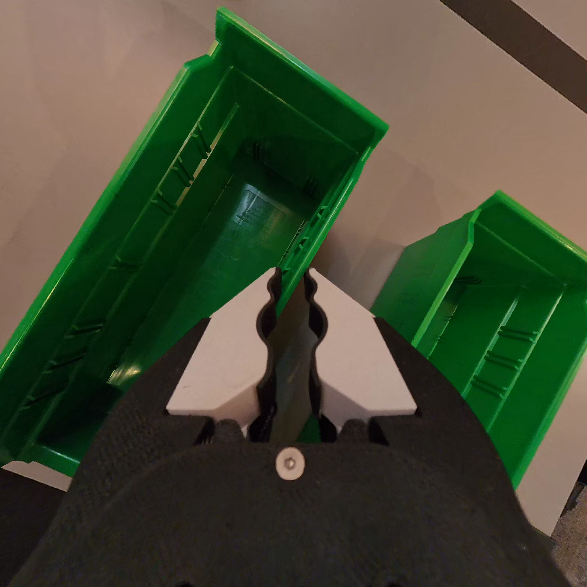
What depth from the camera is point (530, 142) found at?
0.851ft

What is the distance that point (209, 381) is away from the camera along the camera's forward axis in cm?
7.0

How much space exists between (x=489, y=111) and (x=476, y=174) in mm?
66

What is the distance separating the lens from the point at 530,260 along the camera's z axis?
0.575ft

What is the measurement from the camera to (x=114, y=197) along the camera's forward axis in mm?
122

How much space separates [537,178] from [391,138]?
0.17 meters

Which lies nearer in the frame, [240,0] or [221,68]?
[221,68]

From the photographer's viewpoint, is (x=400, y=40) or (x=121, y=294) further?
(x=400, y=40)

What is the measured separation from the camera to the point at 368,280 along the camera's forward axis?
0.24 meters

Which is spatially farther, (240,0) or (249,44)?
(240,0)

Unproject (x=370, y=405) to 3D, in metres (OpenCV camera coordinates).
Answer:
(0.020, 0.029, 0.064)

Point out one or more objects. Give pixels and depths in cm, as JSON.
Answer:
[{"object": "dark tape strip", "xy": [524, 41], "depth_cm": 25.5}, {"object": "long green bin", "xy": [190, 222], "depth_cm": 20.2}]

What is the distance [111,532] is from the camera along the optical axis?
0.04 metres

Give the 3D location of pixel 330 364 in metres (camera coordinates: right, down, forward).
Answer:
(0.011, 0.022, 0.076)

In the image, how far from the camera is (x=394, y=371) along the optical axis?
0.242ft

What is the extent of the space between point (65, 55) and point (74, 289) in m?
0.23

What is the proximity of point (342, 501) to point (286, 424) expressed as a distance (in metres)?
0.21

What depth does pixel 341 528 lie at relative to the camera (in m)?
0.04
